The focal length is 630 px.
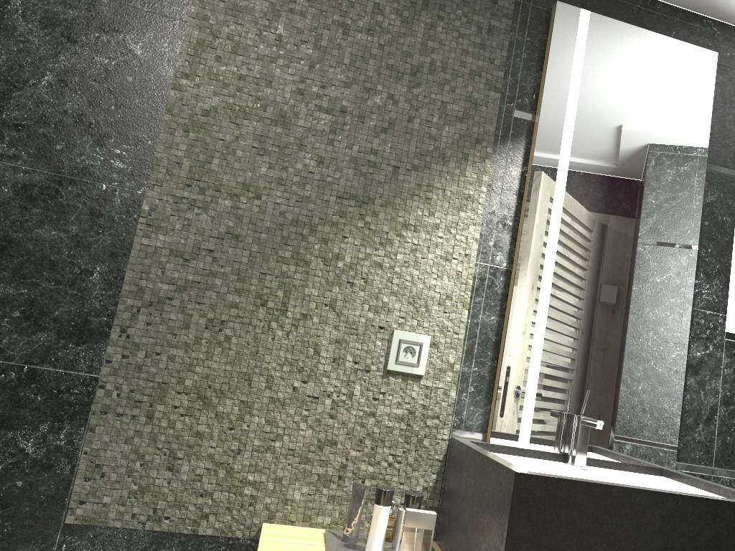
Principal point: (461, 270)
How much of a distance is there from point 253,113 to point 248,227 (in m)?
0.37

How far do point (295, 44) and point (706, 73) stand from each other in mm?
1522

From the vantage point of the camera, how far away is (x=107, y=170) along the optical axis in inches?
73.3

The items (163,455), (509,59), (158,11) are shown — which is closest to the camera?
(163,455)

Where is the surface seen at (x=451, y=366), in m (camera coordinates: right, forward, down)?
(-0.03, 2.05, 0.31)

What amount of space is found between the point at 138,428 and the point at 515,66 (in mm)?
1693

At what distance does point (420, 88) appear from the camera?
2145 mm

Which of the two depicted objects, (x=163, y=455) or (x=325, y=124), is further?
(x=325, y=124)

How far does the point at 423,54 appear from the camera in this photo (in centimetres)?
216

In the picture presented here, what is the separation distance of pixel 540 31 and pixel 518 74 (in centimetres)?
20

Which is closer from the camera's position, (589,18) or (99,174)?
(99,174)

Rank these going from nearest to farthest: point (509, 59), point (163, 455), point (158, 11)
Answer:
point (163, 455) < point (158, 11) < point (509, 59)

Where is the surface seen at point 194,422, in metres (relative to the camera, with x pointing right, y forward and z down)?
(-0.78, 1.84, 0.44)

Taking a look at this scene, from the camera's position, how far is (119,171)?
1.87 m

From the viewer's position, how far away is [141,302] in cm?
184

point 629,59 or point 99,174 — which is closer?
point 99,174

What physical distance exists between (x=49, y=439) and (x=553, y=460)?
58.6 inches

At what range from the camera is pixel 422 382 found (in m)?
2.02

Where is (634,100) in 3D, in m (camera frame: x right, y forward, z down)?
(0.64, 2.30, -0.62)

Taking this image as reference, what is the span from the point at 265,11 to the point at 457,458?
5.10 ft

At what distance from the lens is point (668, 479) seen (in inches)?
82.1

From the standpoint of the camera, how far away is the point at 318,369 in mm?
1943

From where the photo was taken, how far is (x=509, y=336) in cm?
207
